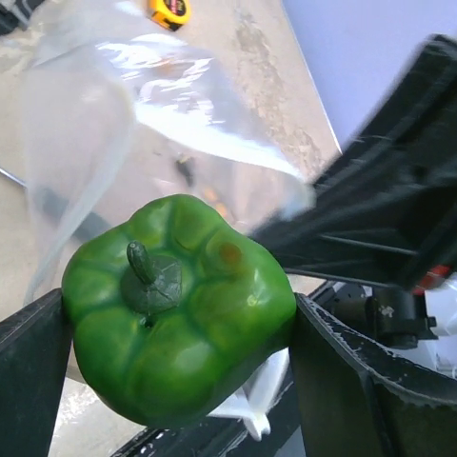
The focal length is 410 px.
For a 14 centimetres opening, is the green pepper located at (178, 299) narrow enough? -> yes
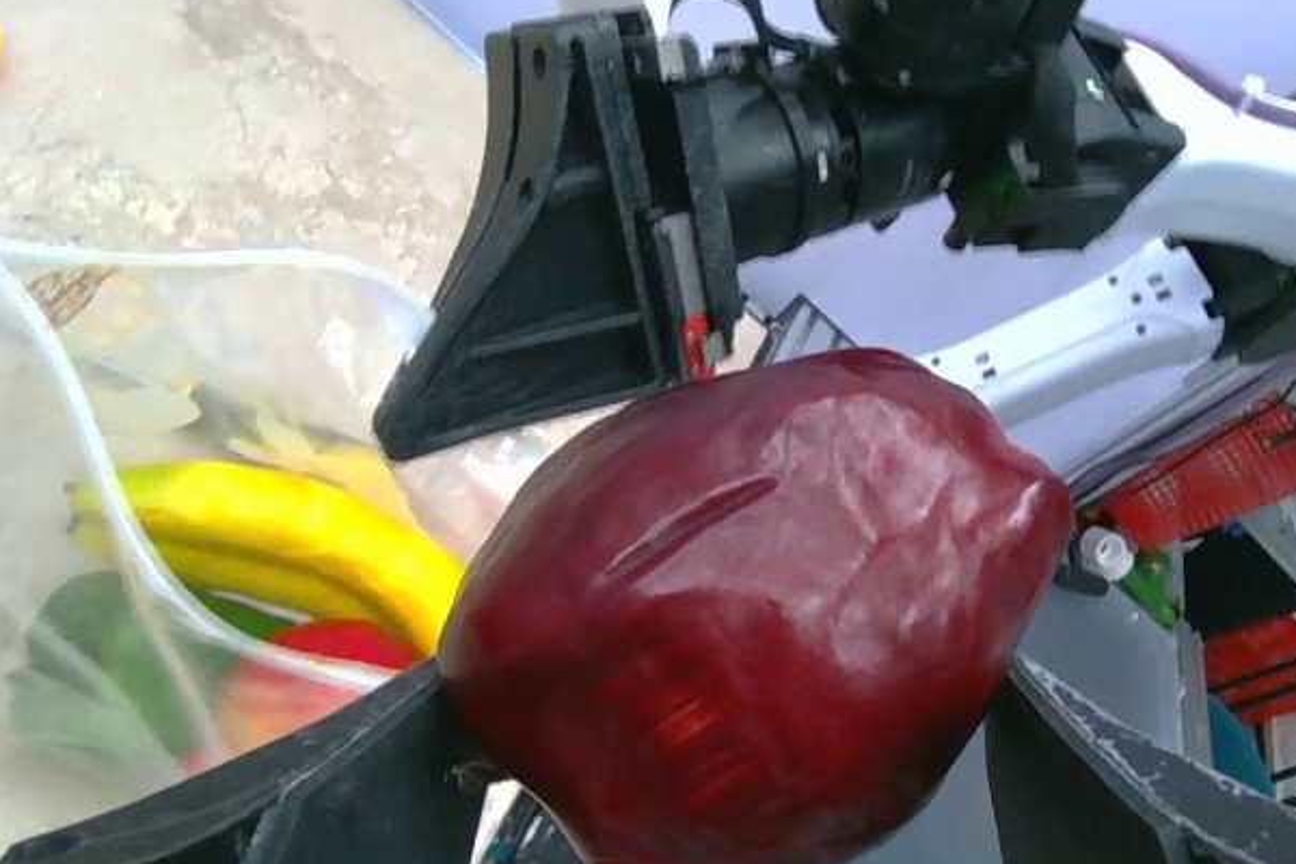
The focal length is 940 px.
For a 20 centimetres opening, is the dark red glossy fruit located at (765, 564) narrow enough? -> yes
